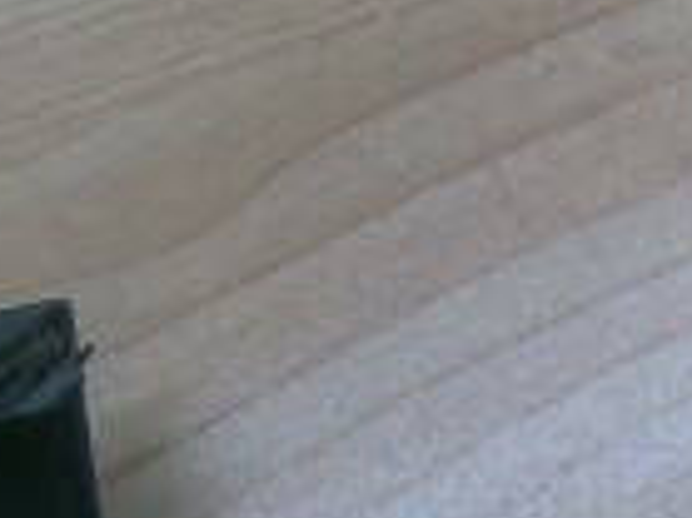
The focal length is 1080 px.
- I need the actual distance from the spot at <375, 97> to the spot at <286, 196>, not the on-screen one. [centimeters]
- 1.5 cm
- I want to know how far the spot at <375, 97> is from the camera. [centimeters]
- 12.0 cm
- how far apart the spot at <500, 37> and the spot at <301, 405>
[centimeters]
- 4.7 cm
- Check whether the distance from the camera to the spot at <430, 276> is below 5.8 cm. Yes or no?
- no
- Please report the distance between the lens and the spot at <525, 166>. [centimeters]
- 11.3 cm
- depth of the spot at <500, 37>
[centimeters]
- 12.1 cm
